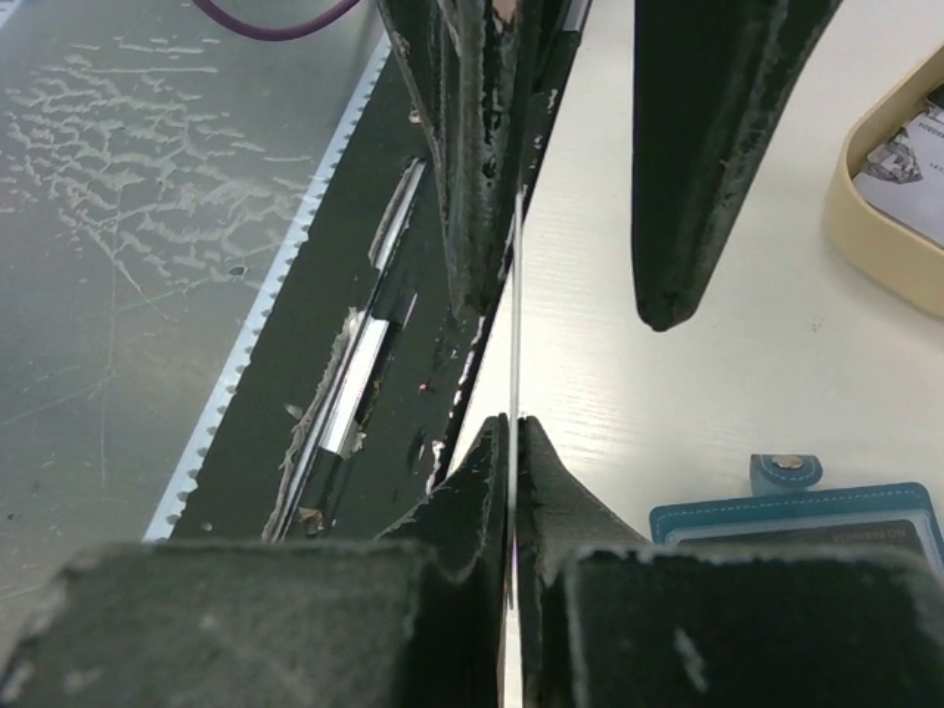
Operator: Which way does the blue card holder at 879,515 travel if it's shoved outward, away from the photo's middle, right or left?
a) right
b) left
Robot: a
Operator: Would the blue card holder at 879,515 sit on the right once the photo is rotated through 180 degrees?
a) yes
b) no
Robot: b
